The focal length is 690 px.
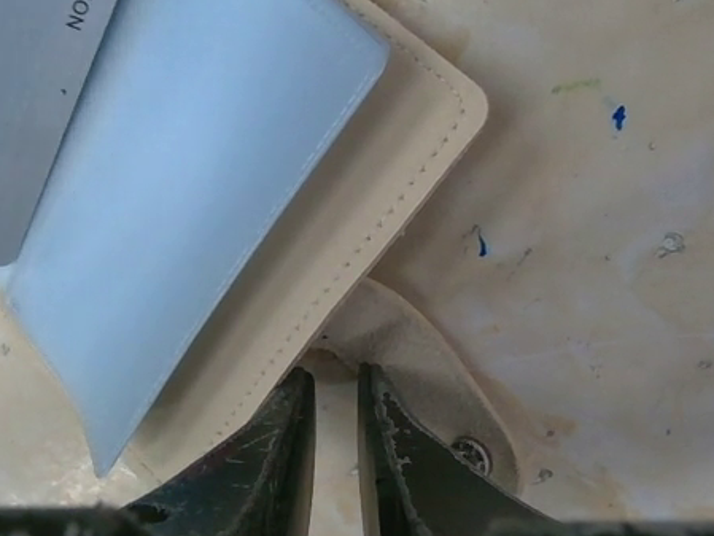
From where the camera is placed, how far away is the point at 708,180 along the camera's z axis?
124 mm

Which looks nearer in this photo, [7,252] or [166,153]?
[166,153]

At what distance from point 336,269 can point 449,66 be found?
42mm

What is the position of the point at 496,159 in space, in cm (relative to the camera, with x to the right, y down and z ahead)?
(2.6, -2.0, 13.1)

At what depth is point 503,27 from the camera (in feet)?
0.405

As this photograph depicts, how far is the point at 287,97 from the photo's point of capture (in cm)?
11.2

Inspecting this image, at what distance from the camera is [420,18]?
0.413 feet

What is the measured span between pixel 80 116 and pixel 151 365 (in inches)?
2.05

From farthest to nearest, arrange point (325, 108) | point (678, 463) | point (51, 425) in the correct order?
point (51, 425) > point (678, 463) > point (325, 108)

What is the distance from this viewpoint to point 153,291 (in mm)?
129

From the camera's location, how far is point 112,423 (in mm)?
136

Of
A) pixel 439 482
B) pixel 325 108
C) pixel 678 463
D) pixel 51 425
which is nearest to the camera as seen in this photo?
pixel 439 482

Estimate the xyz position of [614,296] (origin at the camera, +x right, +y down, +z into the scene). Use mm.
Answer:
(50, 6, 134)

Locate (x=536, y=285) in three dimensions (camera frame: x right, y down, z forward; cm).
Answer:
(3.6, 0.4, 13.6)

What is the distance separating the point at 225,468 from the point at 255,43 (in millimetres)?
69

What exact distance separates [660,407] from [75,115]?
132 mm

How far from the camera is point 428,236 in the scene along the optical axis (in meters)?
0.138

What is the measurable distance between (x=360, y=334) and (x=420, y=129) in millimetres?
46

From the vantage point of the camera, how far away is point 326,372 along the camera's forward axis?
0.151 m

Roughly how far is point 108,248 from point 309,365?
0.048m

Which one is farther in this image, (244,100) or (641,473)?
(641,473)

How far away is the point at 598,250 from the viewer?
0.132m
